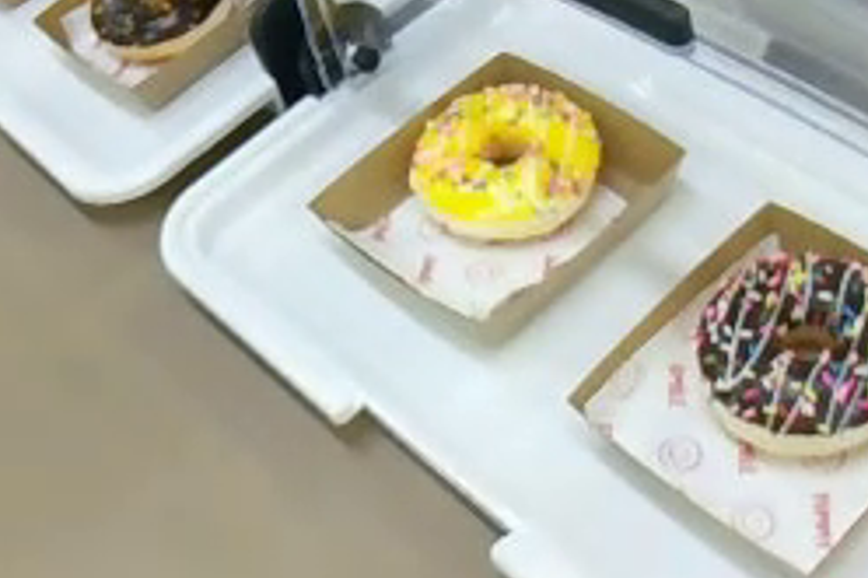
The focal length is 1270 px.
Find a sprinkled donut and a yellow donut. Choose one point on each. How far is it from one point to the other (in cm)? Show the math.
Sprinkled donut: pixel (803, 338), depth ≈ 49.8 cm
Yellow donut: pixel (509, 159), depth ≈ 62.3 cm
Offset in the image plane ≈ 14.0 cm
Depth offset = 62.3 - 49.8 = 12.5 cm
Distance = √(offset in the image plane² + depth offset²) = √(14.0² + 12.5²) = 18.8 cm
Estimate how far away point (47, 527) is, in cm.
60.5
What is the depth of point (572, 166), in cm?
59.5
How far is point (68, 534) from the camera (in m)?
0.60
